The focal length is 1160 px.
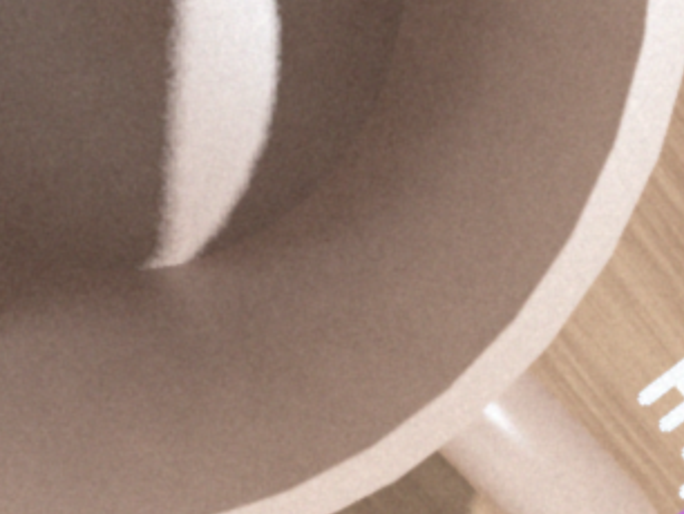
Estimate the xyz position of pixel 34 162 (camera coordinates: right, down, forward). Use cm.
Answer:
(-4.1, -1.3, 15.2)

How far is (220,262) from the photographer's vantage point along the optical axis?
0.152 meters

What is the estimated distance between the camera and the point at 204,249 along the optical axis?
0.158m

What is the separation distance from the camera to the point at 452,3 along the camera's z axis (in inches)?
5.00

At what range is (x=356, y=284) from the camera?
0.112 meters

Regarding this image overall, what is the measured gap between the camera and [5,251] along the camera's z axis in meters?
0.151

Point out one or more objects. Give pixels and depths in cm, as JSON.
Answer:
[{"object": "mug", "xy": [97, 155], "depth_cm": 15.3}]

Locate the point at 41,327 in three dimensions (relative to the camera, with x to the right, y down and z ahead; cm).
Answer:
(-3.3, 0.8, 12.5)

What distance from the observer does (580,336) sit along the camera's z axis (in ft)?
0.565

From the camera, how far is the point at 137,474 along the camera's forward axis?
8.8 cm

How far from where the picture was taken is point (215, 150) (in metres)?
0.155
